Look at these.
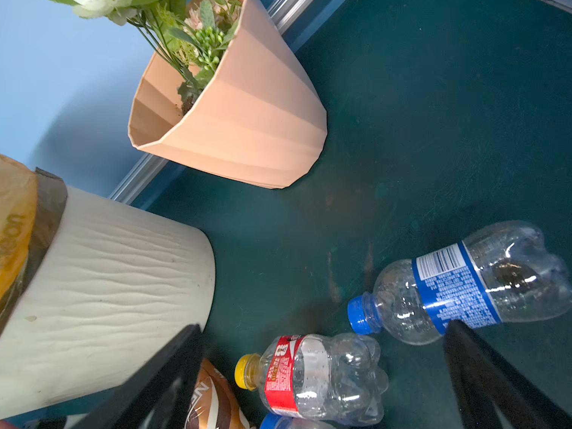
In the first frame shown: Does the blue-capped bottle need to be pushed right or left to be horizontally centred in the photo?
left

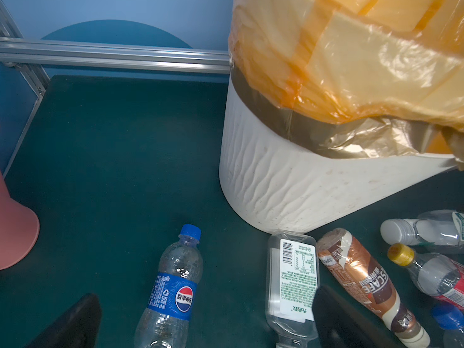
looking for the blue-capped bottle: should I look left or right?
left

